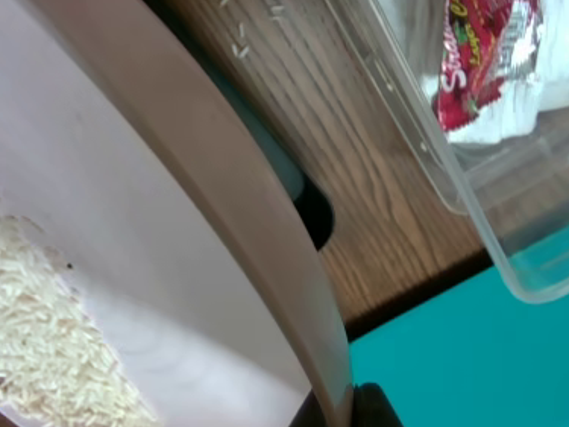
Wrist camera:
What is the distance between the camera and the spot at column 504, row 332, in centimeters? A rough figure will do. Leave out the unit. 36
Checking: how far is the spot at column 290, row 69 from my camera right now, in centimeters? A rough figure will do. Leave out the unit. 25
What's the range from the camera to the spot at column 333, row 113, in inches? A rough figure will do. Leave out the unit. 10
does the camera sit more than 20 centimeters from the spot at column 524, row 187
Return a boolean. true
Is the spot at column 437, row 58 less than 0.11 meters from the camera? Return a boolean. false
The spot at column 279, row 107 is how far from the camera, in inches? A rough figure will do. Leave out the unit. 10
